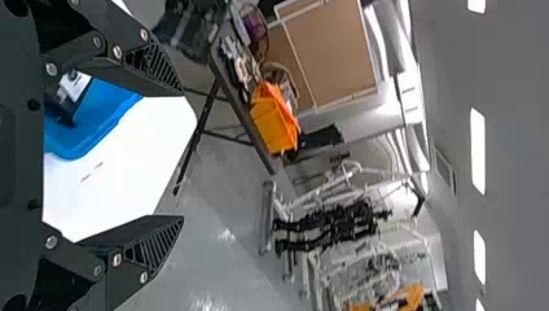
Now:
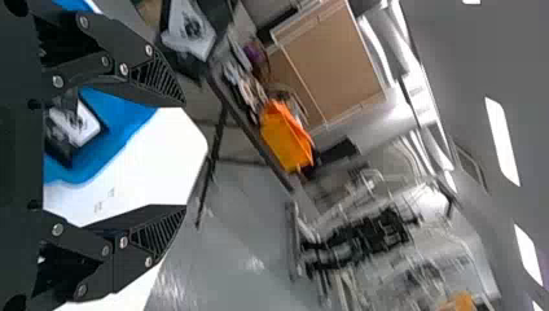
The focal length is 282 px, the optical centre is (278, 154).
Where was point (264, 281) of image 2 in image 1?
[234, 253]
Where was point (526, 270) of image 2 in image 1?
[474, 270]
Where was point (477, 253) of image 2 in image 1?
[435, 250]
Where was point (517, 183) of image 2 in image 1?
[482, 192]
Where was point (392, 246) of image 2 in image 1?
[360, 235]
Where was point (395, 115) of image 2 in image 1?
[384, 110]
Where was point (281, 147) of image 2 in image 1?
[268, 129]
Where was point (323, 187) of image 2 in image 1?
[303, 171]
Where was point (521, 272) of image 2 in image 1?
[469, 271]
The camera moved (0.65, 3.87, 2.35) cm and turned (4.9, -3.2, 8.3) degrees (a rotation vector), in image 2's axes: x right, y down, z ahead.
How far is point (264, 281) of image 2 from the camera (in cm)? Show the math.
Match in image 1: (234, 253)
Lens distortion: small
Corrected for the turn = (234, 253) rotated by (-4.9, 3.2, -8.3) degrees = (266, 285)
Shift in y = 285 - 281 = 4 px, too small to triangulate
Depth ≈ 228.7 cm
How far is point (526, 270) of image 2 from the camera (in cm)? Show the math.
Match in image 1: (474, 270)
Lens distortion: small
Corrected for the turn = (474, 270) rotated by (-4.9, 3.2, -8.3) degrees = (524, 271)
Shift in x = 524 - 526 = -2 px, too small to triangulate
Depth ≈ 474.9 cm
